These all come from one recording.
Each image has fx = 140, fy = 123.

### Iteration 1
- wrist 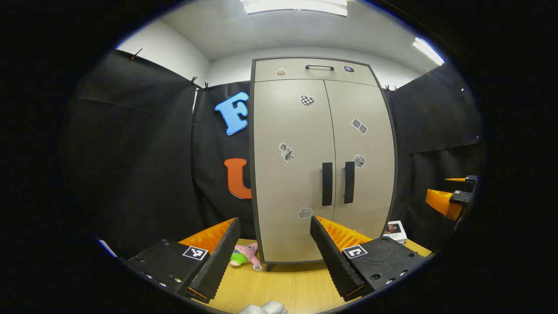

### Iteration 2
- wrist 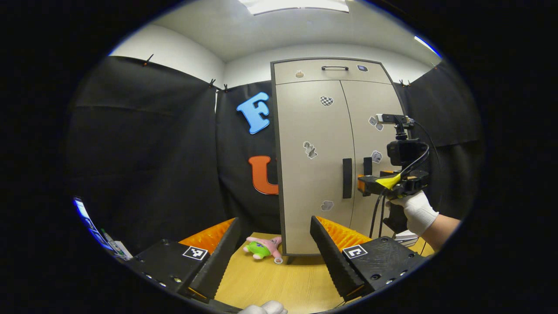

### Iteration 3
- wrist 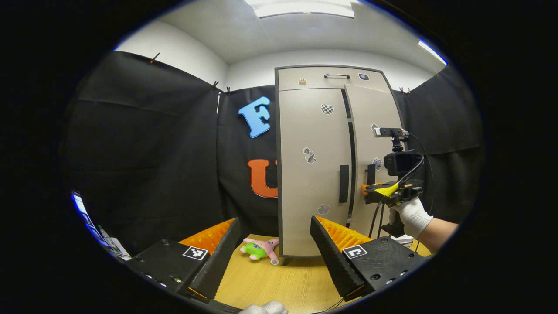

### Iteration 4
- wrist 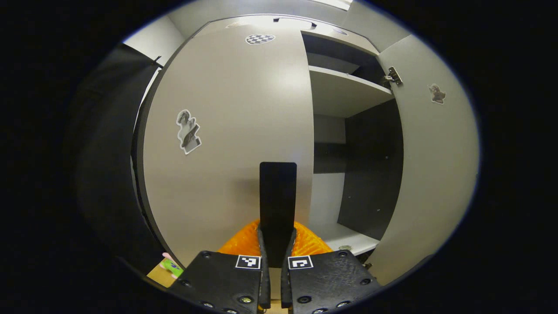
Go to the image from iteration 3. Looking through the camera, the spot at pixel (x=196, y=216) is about 72.3 cm away.
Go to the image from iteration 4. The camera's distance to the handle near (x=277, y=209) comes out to 11.4 cm.
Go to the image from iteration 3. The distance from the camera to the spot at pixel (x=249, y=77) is 135.4 cm.
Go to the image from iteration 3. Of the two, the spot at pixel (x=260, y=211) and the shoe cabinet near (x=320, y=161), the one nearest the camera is the shoe cabinet near (x=320, y=161).
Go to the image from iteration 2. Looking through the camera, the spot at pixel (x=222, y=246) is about 8.3 cm away.
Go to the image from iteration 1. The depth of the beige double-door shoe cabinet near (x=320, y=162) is 41.4 cm.
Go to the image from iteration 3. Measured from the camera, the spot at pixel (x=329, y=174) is 46.0 cm away.
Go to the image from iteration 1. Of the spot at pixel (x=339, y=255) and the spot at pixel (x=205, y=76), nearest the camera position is the spot at pixel (x=339, y=255).
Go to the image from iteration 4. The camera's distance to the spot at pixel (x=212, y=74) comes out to 15.4 cm.
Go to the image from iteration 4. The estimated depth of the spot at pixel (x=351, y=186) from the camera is 40.8 cm.
